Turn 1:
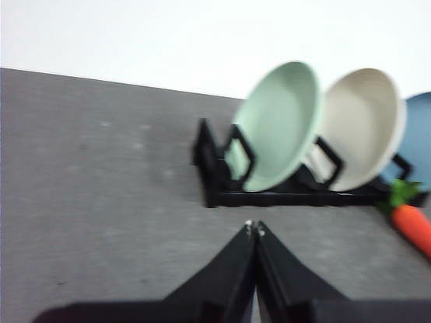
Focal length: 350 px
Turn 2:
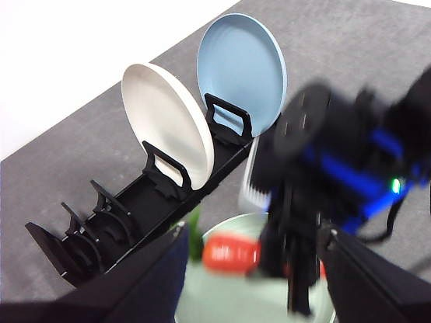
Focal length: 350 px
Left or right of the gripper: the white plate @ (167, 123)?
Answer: left
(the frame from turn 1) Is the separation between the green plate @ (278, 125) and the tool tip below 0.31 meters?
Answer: no
